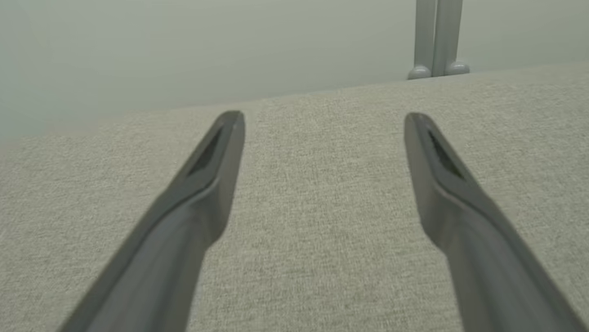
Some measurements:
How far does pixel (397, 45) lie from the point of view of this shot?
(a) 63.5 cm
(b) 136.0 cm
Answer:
(a)
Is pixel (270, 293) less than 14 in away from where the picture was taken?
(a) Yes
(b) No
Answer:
(a)
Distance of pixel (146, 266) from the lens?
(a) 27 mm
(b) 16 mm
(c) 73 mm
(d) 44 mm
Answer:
(c)
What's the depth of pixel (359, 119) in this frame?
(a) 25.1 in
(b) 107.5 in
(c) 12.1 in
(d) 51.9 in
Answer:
(c)
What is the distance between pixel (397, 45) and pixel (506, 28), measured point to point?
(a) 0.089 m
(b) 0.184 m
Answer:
(b)
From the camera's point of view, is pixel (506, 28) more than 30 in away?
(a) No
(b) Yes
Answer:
(a)
